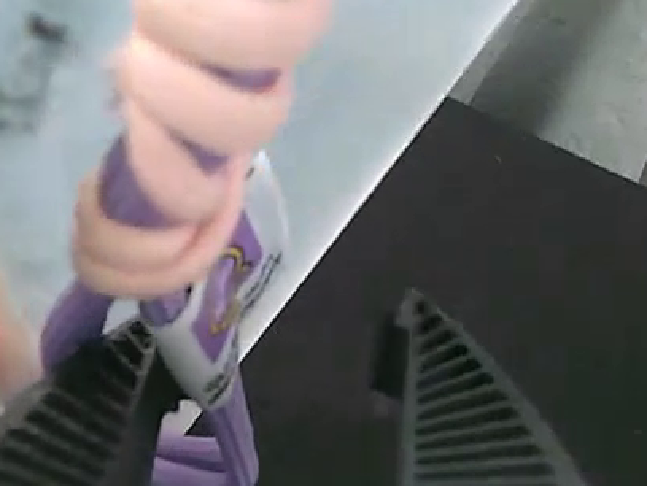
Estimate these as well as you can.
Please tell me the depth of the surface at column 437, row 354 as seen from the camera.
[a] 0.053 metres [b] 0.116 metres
b
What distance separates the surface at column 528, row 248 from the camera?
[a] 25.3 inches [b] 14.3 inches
b
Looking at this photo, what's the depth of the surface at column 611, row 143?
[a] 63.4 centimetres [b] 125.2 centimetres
a
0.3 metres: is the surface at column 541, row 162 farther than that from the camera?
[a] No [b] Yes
b
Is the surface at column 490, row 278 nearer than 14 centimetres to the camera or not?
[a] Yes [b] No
b
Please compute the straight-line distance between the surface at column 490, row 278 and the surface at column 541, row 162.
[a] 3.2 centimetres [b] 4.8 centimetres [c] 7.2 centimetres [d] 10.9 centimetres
d
